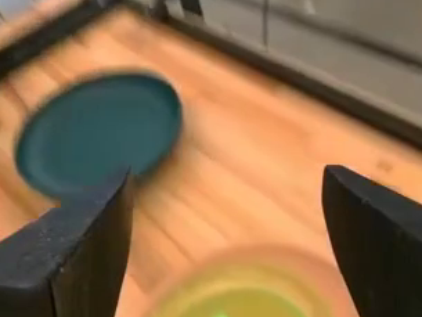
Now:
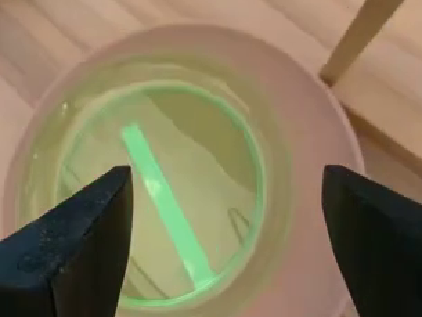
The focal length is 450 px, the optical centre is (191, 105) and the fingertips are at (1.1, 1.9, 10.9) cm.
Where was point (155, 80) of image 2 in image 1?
[240, 283]
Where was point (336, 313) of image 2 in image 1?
out of view
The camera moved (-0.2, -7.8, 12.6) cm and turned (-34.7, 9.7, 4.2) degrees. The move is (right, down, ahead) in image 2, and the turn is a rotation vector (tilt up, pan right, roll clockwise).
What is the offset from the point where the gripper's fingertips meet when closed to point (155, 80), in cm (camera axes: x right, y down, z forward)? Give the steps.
Same point in image 1: (240, 283)
Lens distortion: small
Without the rotation = (240, 283) rotated by (34.7, -9.7, -4.2) degrees = (163, -1)
Shift in y = -1 - 80 = -81 px
Pixels from centre = -1 - 105 = -106 px
Depth = (focal length · move down - pixels from centre · move ahead) / shift = (450 · (-7.8) - (-106) · 12.6) / (-81) = (-3510 - (-1335.6)) / (-81) = -2174.4 / (-81) = 26.8 cm
Right of the camera = (x - centre x) · depth / focal length = (155 - 191) · 26.8 / 450 = -2.1 cm
Down from the camera = (y - centre y) · depth / focal length = (80 - 105) · 26.8 / 450 = -1.5 cm
Offset = (right, down, depth) - fingertips = (-2.1, -1.5, 26.8) - (1.1, 1.9, 10.9) = (-3.2, -3.4, 15.9) cm
Would closing now pinch that exact spot? no
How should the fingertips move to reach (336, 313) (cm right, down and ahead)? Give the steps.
Same point in image 1: out of view, so can't triangulate
Depth by eye ≈ 22.0 cm
Right of the camera ≈ 7.2 cm
Down from the camera ≈ 10.3 cm
Offset = (right, down, depth) - fingertips = (7.2, 10.3, 22.0) - (1.1, 1.9, 10.9) = (6.1, 8.4, 11.1) cm
Would closing now pinch that exact spot? no
